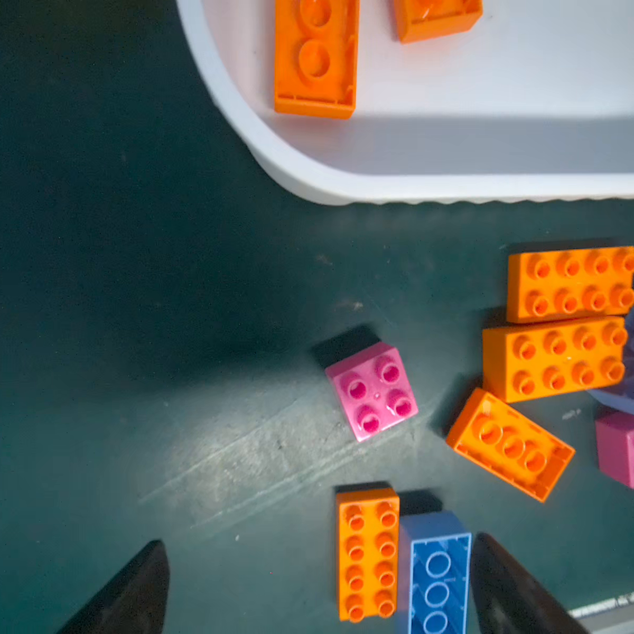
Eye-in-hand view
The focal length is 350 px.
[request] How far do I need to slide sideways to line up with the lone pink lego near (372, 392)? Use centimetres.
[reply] 2.6 right
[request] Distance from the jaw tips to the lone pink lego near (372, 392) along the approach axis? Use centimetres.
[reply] 7.1
